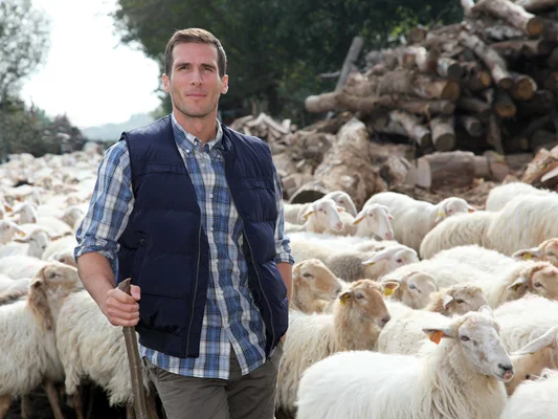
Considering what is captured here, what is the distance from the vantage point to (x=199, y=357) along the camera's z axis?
8.44ft

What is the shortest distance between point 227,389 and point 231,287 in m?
0.36

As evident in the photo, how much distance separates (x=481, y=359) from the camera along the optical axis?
11.4ft

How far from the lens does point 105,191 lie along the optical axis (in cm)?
258

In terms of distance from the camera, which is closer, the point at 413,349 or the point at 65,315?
the point at 413,349

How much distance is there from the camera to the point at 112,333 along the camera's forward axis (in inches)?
225

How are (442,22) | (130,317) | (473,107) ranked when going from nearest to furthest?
(130,317) → (473,107) → (442,22)

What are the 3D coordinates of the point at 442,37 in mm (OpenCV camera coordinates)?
(3174, -3348, 14971)

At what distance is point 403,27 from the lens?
89.4 ft

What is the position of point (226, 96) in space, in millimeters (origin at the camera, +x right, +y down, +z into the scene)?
(-2060, -4428, 30215)

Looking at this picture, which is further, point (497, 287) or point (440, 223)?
point (440, 223)

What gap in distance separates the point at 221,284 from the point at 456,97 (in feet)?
38.7

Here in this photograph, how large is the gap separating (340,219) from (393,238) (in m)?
0.68

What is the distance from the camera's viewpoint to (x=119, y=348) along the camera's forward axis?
564 cm

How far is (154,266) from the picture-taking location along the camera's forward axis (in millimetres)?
2541

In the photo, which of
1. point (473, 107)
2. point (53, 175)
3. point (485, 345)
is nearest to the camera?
point (485, 345)

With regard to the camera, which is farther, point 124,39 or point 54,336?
point 124,39

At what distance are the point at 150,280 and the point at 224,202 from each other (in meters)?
0.39

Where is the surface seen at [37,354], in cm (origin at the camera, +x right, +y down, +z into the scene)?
(-193, 116, 613)

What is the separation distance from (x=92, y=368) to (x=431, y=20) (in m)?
23.1

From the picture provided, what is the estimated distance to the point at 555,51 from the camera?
1357 cm

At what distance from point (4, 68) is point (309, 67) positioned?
19.8 metres

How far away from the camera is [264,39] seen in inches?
1095
